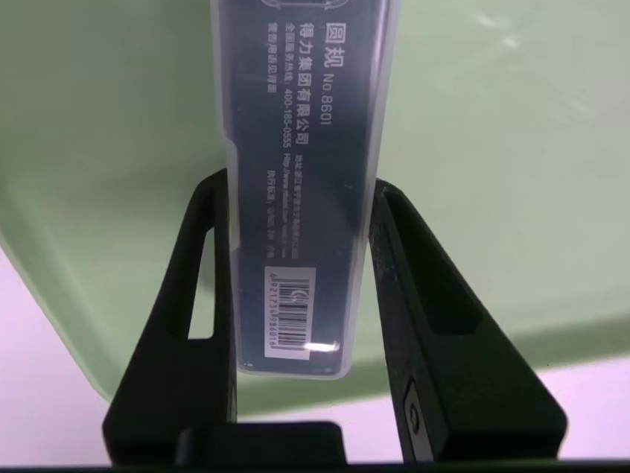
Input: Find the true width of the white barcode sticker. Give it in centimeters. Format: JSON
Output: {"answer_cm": 1.5}
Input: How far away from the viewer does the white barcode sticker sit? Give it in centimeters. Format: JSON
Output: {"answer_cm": 15.6}
